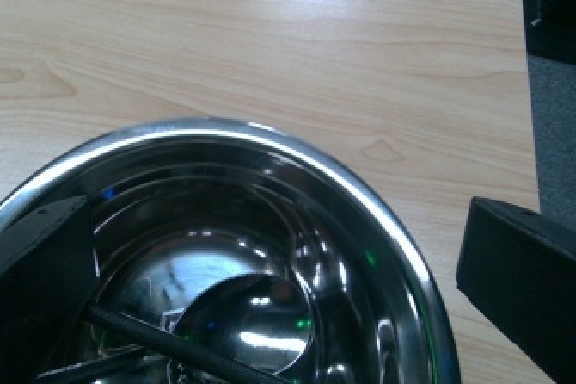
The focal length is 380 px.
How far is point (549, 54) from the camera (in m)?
1.045
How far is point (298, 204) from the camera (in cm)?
12.7
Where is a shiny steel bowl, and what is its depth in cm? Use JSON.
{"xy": [222, 202], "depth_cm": 13.5}
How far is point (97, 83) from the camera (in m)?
0.174
